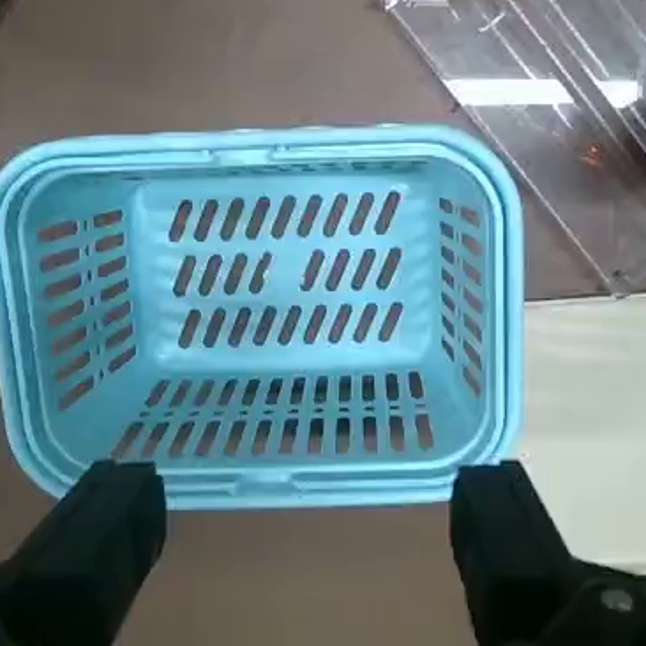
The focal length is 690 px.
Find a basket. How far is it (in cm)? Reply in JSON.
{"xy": [270, 316], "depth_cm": 59.3}
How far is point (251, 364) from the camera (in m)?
0.596
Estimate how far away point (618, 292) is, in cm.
58.3
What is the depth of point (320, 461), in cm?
44.9
